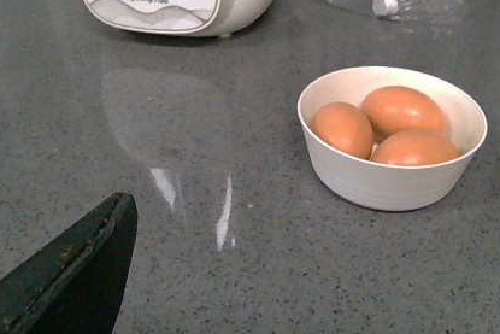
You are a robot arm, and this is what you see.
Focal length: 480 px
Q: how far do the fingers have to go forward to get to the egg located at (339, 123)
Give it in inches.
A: ~7.0 in.
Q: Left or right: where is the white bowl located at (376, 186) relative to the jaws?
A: Right.
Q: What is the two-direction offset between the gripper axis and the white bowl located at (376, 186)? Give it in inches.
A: Right: 1.8 in; down: 4.3 in.
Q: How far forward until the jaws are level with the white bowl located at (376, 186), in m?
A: ~0.136 m.
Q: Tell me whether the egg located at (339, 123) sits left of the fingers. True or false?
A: False.
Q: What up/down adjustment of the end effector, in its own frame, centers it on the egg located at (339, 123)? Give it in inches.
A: Down: 3.7 in.
